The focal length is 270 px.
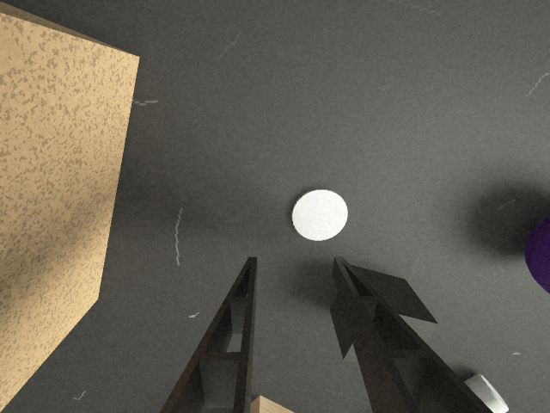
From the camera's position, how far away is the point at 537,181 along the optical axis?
0.363 ft

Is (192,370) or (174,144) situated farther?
(174,144)

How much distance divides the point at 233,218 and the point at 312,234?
0.034 m

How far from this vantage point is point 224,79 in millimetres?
95

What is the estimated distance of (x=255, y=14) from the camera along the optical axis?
8.8 centimetres

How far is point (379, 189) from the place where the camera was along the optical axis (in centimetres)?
11.1

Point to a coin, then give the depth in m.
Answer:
(319, 214), 0.113 m

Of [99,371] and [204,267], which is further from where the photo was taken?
[99,371]

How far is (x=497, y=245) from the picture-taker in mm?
122

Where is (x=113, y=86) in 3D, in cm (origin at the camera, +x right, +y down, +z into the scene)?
(-4.9, -3.7, 8.3)

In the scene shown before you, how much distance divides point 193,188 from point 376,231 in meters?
0.080

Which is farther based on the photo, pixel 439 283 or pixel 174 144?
pixel 439 283

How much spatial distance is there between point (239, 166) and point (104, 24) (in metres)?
0.063

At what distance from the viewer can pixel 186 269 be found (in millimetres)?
124

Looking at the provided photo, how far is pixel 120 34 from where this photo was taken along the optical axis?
0.294ft

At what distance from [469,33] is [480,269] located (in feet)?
0.325

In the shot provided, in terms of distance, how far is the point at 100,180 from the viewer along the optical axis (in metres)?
0.093

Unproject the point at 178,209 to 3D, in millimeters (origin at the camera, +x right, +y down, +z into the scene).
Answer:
(-40, 1, 113)
